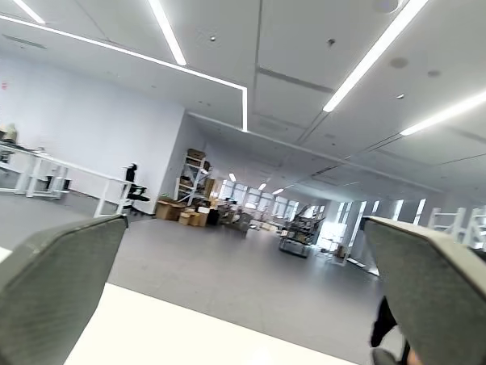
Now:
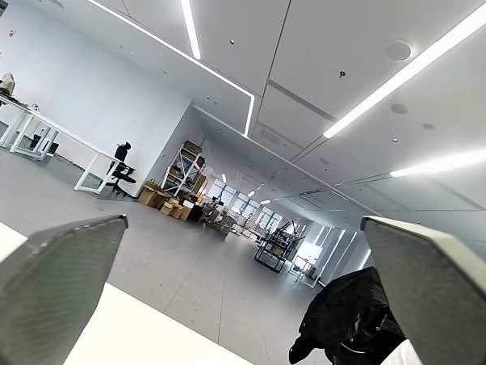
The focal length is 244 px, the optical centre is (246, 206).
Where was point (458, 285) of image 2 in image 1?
on the gripper
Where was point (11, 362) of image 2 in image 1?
on the gripper
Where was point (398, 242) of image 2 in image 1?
on the gripper
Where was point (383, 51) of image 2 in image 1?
[368, 7]
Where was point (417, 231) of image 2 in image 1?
on the gripper
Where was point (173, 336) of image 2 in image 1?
[227, 335]
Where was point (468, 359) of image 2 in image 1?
on the gripper
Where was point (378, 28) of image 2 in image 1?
out of view
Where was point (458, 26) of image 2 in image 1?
out of view
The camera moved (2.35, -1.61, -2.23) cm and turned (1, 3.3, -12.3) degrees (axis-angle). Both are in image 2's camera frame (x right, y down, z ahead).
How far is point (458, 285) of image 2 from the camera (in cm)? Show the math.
Same point in image 1: it moves with the camera, so can't triangulate
Depth by eye ~ 5.3 cm
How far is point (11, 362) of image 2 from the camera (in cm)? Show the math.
Same point in image 1: it moves with the camera, so can't triangulate
Depth by eye ~ 5.3 cm
